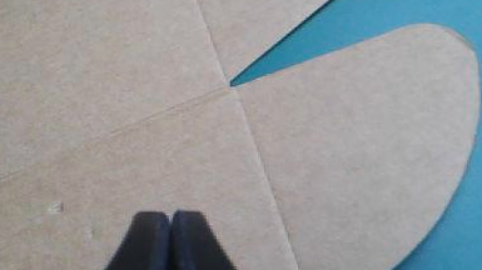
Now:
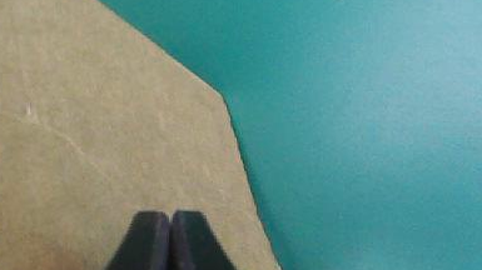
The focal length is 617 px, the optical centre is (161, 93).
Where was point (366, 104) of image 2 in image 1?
out of view
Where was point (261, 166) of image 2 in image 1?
out of view
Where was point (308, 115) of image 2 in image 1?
out of view
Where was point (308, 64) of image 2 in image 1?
out of view
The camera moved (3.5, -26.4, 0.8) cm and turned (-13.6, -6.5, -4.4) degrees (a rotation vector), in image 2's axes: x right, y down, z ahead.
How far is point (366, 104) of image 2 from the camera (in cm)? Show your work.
Match in image 1: out of view, so can't triangulate
Depth: about 24.9 cm
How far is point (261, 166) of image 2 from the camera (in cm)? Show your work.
Match in image 1: out of view, so can't triangulate
Depth: about 26.3 cm
